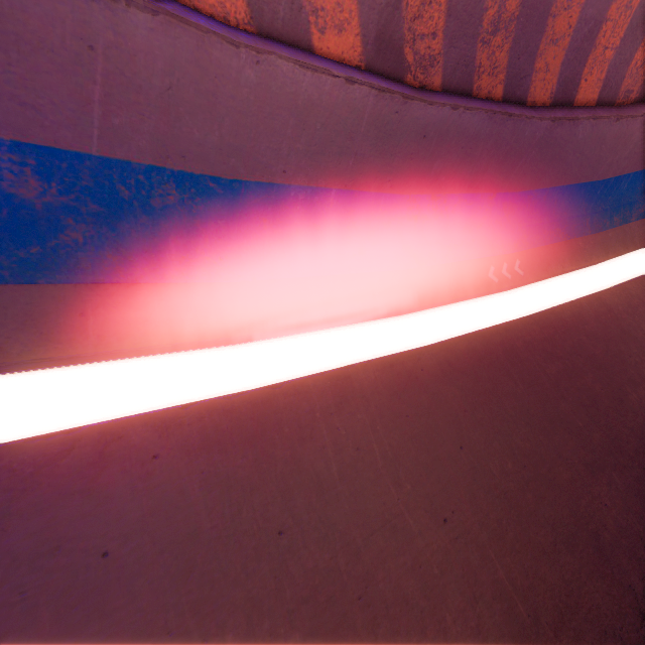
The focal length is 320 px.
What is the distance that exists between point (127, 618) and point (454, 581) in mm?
4019

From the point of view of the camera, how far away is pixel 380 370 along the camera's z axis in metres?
6.00

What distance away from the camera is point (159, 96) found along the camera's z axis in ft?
12.7

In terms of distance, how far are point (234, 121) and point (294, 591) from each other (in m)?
6.00

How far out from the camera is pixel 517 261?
340 inches

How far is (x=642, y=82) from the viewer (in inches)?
337

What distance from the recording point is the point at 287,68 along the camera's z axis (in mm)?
4414

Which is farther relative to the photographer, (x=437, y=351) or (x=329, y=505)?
(x=437, y=351)

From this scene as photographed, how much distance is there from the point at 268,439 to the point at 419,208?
5564 millimetres

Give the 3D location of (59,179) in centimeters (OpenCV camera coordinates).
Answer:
(-306, -166, 376)

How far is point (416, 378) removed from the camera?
627cm

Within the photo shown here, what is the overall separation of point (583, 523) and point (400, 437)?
368cm

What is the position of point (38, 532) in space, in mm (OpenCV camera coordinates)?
(-2728, 2021, 3102)

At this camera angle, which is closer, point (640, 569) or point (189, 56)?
point (189, 56)

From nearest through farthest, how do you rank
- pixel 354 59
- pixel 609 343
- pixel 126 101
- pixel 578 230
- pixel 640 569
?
pixel 126 101
pixel 354 59
pixel 640 569
pixel 609 343
pixel 578 230

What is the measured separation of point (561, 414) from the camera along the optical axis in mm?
6934

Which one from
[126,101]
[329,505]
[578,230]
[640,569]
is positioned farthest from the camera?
[578,230]

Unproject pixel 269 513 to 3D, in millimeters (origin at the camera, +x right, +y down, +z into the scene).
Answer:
(-671, 2422, 4090)

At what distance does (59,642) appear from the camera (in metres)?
2.79

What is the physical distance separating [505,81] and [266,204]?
233 inches

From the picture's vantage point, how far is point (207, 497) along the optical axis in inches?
153

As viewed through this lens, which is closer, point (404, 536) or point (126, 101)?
point (126, 101)

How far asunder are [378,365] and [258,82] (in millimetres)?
4776
